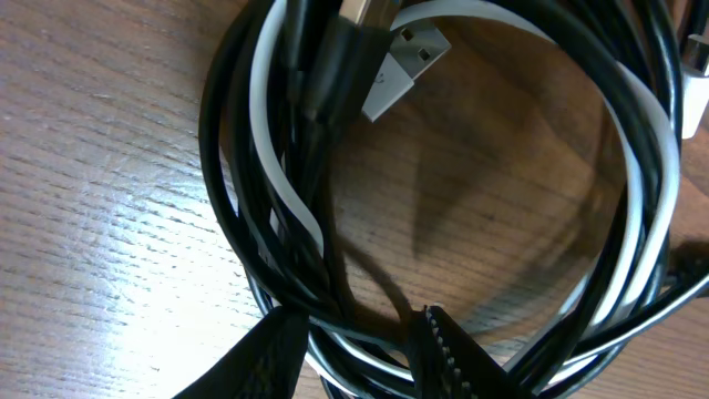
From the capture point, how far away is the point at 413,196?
10.6 centimetres

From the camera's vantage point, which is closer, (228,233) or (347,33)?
(347,33)

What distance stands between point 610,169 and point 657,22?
47 mm

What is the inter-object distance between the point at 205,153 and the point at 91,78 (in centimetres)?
2.9

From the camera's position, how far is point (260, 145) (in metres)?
0.079

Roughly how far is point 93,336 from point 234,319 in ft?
0.135

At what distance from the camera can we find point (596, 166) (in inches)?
4.49

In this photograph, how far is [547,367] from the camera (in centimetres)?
10.0

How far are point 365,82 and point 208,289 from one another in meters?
0.078

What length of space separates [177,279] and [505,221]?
10.2 centimetres

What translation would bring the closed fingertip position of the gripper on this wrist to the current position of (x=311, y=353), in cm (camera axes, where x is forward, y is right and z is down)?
(0.7, -1.2, 1.0)

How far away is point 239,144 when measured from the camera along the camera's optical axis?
8.3cm

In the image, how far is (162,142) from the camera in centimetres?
8.8

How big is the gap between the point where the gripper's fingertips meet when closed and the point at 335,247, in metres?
0.024

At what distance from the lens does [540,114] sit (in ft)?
0.337

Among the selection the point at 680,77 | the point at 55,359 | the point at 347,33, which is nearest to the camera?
the point at 347,33

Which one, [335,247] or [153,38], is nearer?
[153,38]

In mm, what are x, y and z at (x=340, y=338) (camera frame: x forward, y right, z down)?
(103, -5, 40)

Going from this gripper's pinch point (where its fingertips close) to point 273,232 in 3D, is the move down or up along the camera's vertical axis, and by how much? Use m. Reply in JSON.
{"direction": "up", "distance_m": 0.026}

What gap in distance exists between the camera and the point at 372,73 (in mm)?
67

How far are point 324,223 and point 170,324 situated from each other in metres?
0.059

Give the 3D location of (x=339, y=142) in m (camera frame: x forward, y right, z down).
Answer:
(0.095, -0.005, -0.015)

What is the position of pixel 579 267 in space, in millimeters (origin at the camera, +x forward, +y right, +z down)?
(131, 82, 25)

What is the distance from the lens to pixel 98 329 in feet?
0.350

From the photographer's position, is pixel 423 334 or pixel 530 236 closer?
pixel 423 334

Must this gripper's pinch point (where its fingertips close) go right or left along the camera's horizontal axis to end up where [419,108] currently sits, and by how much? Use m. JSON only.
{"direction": "right", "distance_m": 0.017}

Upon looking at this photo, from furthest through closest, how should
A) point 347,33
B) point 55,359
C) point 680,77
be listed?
point 55,359, point 680,77, point 347,33
